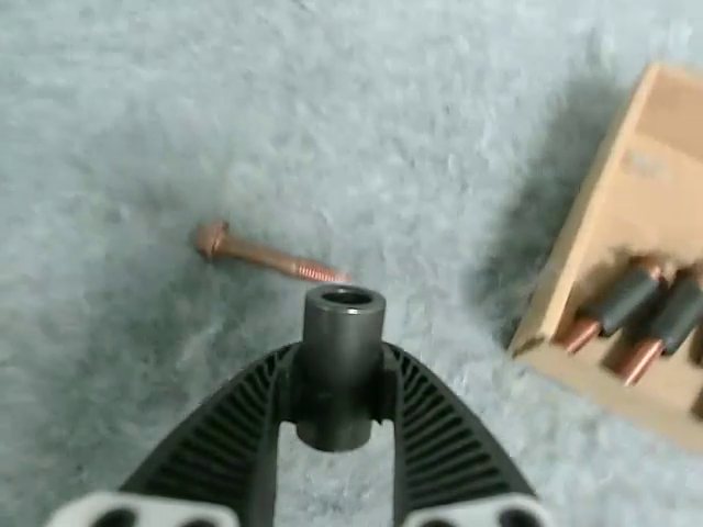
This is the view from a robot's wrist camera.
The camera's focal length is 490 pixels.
Next: depth of the point at 486,153 minus depth of the point at 60,383. I need it in cm.
Answer:
5 cm.
Next: depth of the point at 346,94 minus depth of the point at 261,237. I need it in cm.
Answer:
3 cm.
Is the point at 82,453 in excess of 30 cm from the lens? Yes or no?
Answer:
no
What's the depth of the point at 636,250 in this frame? I need it in cm.
Answer:
Its depth is about 23 cm.
Estimate depth: the point at 441,279. I need it in cm.
Answer:
Its depth is about 22 cm.
